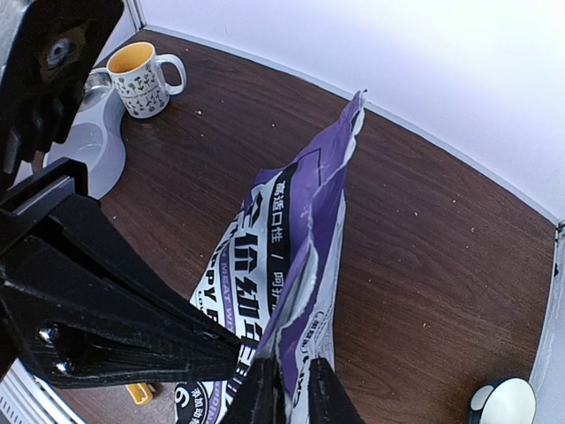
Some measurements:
Cam-frame fingertip up/down to face the small dark cup ... down
the small dark cup offset left or right of the jaws (cm) ... right: 30.6
the small dark cup forward separation from fingertips along the gripper's axis (cm) ... 8.9
